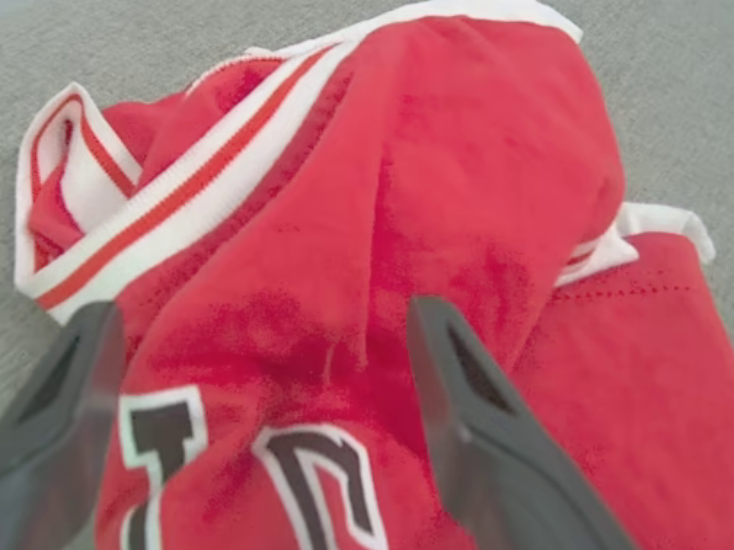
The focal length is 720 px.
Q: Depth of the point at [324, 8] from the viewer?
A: ~29.1 cm.
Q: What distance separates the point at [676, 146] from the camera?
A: ~29.6 cm.
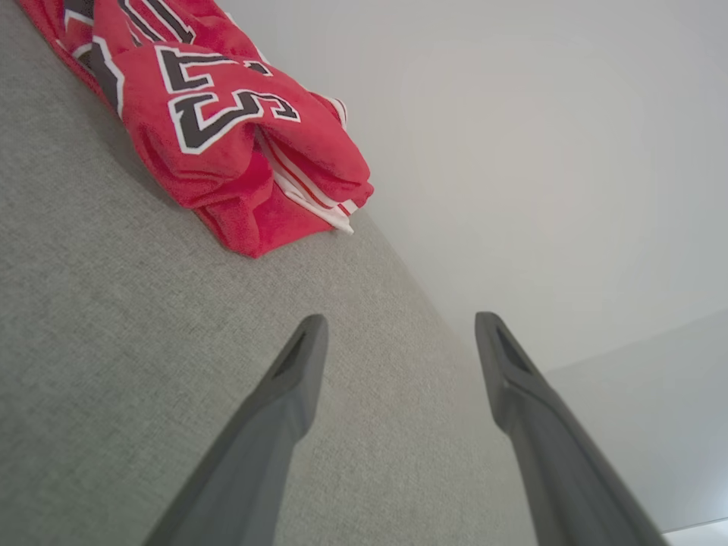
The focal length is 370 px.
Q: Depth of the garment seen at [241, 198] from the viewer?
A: ~19.8 cm.
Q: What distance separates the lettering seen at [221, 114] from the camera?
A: ~16.6 cm.
